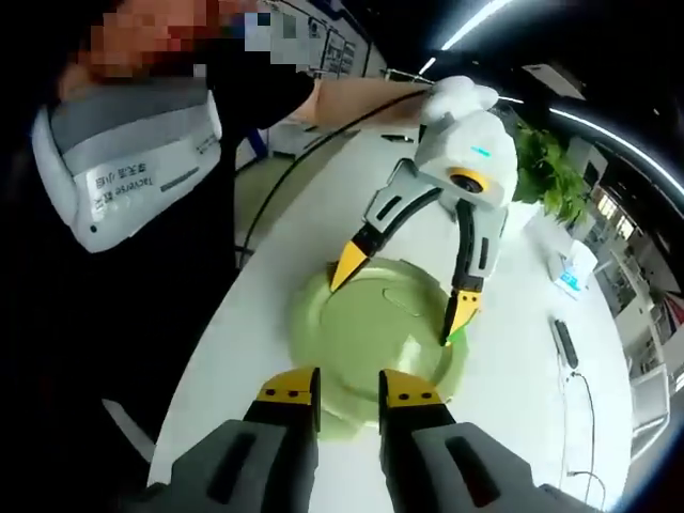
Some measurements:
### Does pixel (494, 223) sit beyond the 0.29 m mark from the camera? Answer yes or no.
no

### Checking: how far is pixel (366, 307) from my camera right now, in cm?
20.7 cm

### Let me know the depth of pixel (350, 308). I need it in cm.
20.2 cm

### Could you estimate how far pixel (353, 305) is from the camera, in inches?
8.1 in

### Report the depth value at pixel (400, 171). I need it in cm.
17.7 cm

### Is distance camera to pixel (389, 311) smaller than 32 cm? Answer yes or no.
yes

